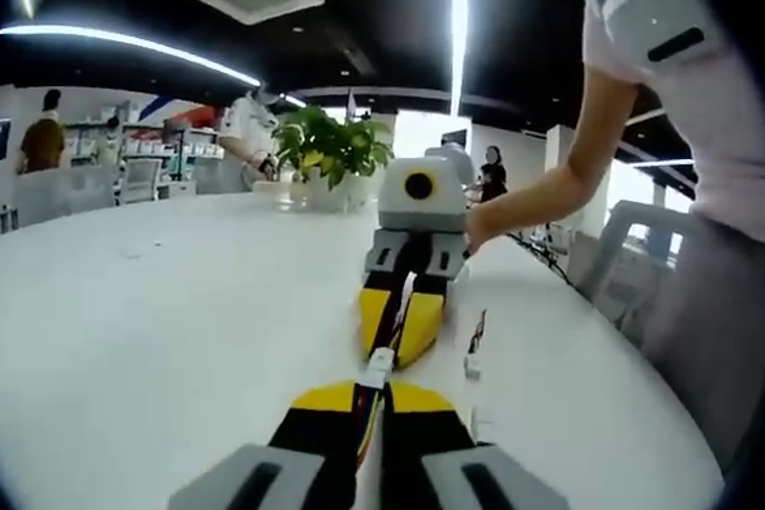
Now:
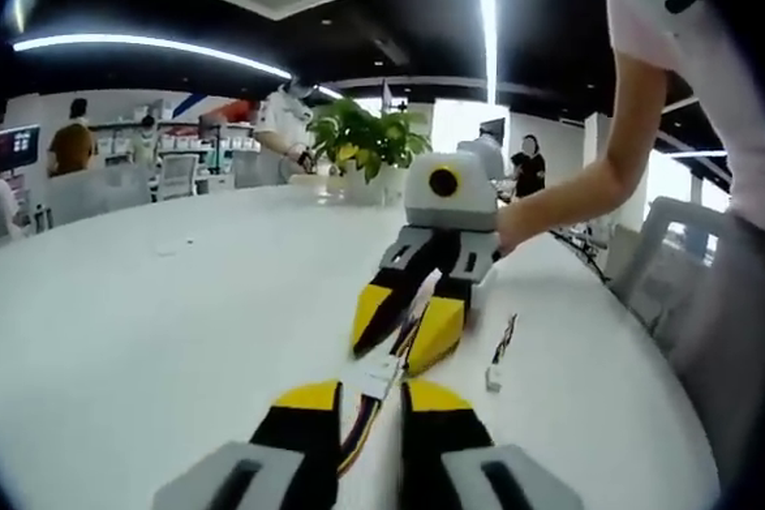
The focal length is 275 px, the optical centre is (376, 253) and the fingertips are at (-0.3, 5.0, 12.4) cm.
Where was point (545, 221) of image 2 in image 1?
[511, 222]
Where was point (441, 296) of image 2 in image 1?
[421, 292]
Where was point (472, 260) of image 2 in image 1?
[445, 258]
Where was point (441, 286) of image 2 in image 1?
[418, 283]
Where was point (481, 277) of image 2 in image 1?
[455, 274]
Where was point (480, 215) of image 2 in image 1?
[454, 217]
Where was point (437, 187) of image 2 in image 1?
[412, 190]
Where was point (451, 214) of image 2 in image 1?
[426, 217]
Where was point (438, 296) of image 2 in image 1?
[418, 293]
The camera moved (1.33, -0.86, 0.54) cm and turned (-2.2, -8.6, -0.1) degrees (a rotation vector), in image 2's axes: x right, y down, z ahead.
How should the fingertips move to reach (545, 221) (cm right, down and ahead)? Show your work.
Same point in image 1: (511, 222)
Lens distortion: too large to triangulate
Depth by eye ≈ 27.7 cm
Right of the camera ≈ 19.7 cm
Down from the camera ≈ -3.8 cm
From the fingertips = (right, down, depth) - fingertips = (19.7, -3.8, 27.7) - (-0.3, 5.0, 12.4) = (20.0, -8.8, 15.3) cm
Between the fingers? no
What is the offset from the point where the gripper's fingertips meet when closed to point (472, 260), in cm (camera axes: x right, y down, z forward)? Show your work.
Same point in image 1: (445, 258)
Lens distortion: too large to triangulate
Depth by eye ≈ 20.1 cm
Right of the camera ≈ 7.3 cm
Down from the camera ≈ 0.5 cm
From the fingertips = (right, down, depth) - fingertips = (7.3, 0.5, 20.1) - (-0.3, 5.0, 12.4) = (7.6, -4.5, 7.7) cm
Between the fingers? no
